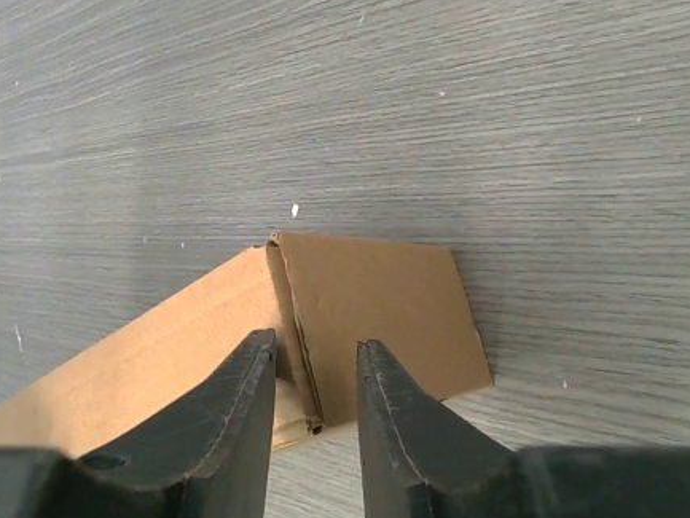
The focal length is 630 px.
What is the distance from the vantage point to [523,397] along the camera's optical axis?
0.21 metres

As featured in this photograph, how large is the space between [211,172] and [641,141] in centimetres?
19.9

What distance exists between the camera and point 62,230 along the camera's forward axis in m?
0.40

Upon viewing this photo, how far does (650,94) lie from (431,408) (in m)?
0.14

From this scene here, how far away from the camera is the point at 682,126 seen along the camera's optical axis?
0.18 m

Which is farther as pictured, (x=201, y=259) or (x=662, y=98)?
(x=201, y=259)

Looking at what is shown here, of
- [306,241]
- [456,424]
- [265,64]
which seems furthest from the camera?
[265,64]

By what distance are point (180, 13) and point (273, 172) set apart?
0.387 feet

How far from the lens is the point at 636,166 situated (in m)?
0.19

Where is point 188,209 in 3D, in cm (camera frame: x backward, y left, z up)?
(-32.2, 8.1, 2.6)

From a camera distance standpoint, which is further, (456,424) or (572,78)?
(572,78)

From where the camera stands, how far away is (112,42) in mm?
374

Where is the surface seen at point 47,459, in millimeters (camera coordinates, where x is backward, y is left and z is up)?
(-35, 17, -12)

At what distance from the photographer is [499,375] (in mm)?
213

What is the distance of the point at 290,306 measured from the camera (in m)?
0.15

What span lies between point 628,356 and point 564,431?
1.24 inches

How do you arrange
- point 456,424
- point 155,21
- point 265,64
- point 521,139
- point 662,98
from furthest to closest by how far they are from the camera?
point 155,21 → point 265,64 → point 521,139 → point 662,98 → point 456,424

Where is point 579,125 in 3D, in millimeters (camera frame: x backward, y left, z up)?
(-200, -74, 42)

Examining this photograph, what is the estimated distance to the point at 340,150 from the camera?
26.1 centimetres

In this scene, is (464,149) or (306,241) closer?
(306,241)

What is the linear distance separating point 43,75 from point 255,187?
0.772ft

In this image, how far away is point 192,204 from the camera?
0.32 m
